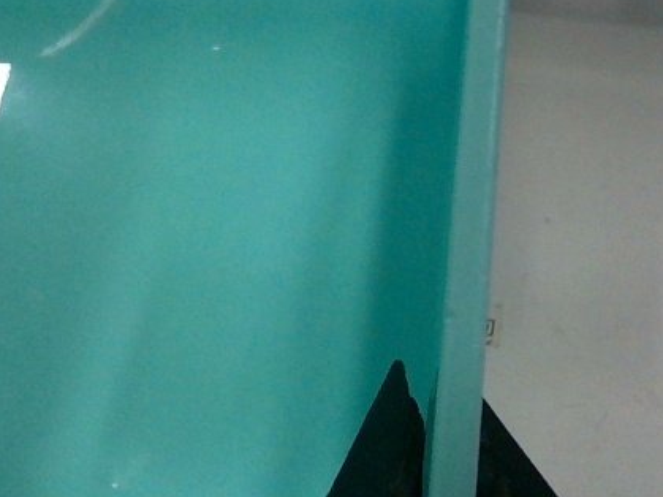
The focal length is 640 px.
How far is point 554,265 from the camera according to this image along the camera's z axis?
0.301 m

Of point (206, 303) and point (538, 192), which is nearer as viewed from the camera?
point (206, 303)

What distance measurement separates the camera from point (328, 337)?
0.553 feet

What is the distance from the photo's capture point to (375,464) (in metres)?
0.074

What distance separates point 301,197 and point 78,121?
0.077 meters

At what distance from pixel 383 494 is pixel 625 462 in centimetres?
22.7

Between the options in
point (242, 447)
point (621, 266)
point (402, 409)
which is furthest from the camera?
point (621, 266)

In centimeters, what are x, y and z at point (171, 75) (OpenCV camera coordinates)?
(-4.8, -5.3, 19.6)

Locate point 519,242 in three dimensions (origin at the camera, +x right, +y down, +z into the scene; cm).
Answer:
(9.2, -0.3, 30.8)

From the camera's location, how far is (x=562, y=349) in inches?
11.11

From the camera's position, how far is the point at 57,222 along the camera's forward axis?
19.6 centimetres

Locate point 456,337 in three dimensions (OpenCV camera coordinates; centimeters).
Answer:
(1.5, 1.1, 7.7)

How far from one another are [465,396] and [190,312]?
11.9 cm

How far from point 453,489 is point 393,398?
0.015 meters

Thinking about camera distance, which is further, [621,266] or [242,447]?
[621,266]

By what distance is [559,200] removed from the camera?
12.49 inches

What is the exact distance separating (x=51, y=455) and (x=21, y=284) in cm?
5.1

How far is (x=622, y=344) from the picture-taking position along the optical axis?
11.01 inches

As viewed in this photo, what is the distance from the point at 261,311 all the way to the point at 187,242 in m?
0.030

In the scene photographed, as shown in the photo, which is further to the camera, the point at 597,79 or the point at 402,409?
the point at 597,79

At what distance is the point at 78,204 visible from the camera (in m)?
0.195

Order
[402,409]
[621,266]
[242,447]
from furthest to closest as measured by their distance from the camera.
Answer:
[621,266] → [242,447] → [402,409]

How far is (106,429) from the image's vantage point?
0.584ft
